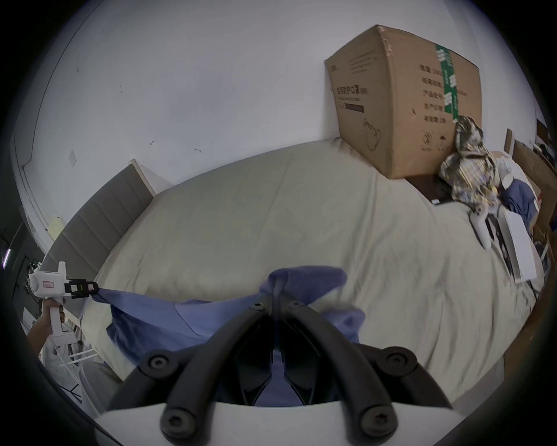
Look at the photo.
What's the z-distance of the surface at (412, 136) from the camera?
The surface at (412, 136) appears at a camera distance of 34.6 centimetres.

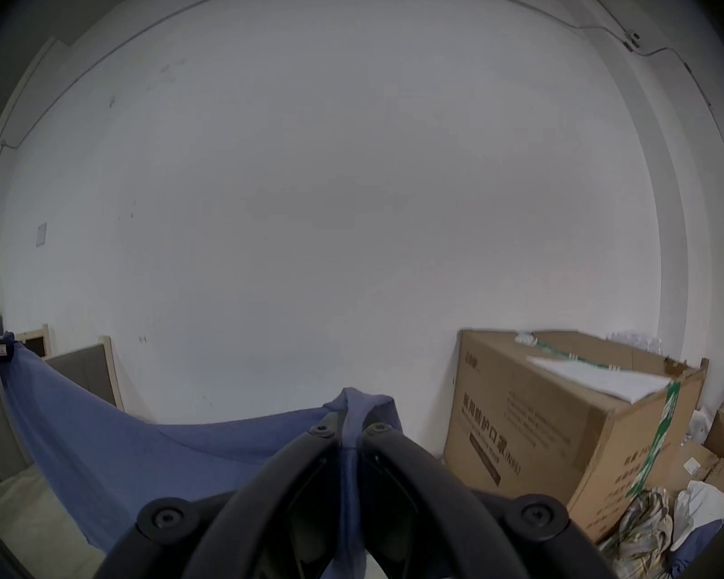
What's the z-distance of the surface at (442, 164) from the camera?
The surface at (442, 164) appears at a camera distance of 80.1 centimetres.

